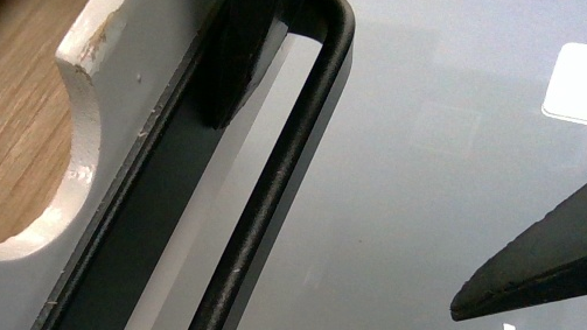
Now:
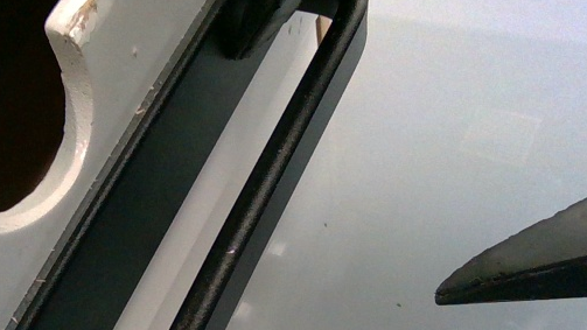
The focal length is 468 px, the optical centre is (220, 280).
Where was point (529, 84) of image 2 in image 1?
[374, 62]
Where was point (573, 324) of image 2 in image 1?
[397, 258]
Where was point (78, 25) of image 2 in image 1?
moved
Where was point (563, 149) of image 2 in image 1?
[397, 116]
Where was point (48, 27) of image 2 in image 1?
moved
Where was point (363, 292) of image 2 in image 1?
hidden
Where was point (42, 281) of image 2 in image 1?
moved
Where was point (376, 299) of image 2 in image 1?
hidden
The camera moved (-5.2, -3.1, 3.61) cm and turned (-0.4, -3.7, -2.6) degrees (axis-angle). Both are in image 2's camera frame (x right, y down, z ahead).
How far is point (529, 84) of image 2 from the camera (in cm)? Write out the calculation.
In image 1: (374, 62)
Lens distortion: small
Corrected for the turn = (374, 62) rotated by (0.4, 3.7, 2.6) degrees = (419, 61)
Parallax in x = 419 - 529 = -110 px
Pixels from centre = 419 - 220 = 199 px
Depth = (focal length * move right - pixels from centre * move ahead) / parallax = (468 * (-5.2) - 199 * 3.61) / (-110) = (-2433.6 - 718.39) / (-110) = -3151.99 / (-110) = 28.7 cm
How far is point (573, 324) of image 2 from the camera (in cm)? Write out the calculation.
In image 1: (397, 258)
Lens distortion: small
Corrected for the turn = (397, 258) rotated by (0.4, 3.7, 2.6) degrees = (433, 263)
Parallax in x = 433 - 573 = -140 px
Pixels from centre = 433 - 220 = 213 px
Depth = (focal length * move right - pixels from centre * move ahead) / parallax = (468 * (-5.2) - 213 * 3.61) / (-140) = (-2433.6 - 768.93) / (-140) = -3202.53 / (-140) = 22.9 cm
